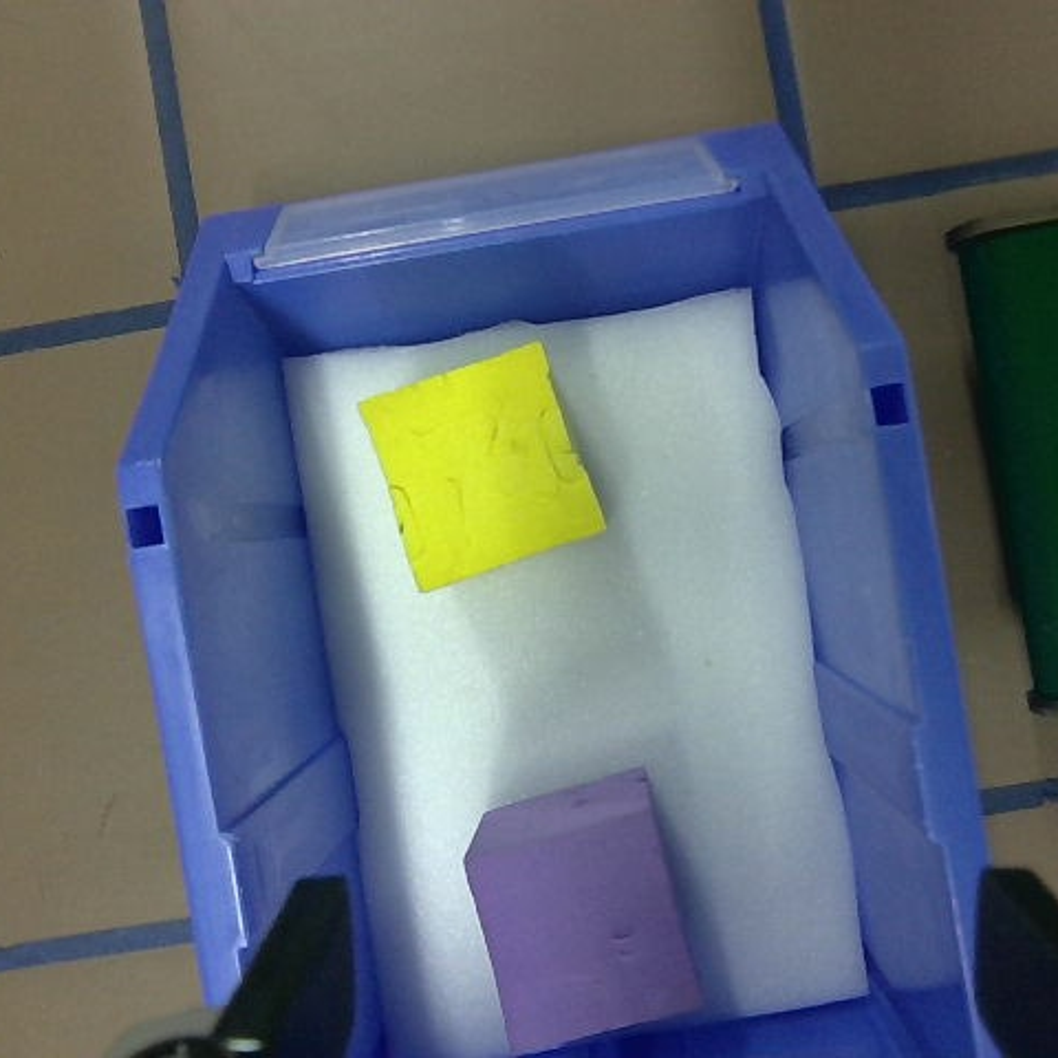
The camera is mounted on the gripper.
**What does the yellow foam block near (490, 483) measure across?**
55 millimeters

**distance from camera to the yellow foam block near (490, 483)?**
298 millimeters

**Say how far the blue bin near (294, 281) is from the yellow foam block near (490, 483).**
98 millimeters

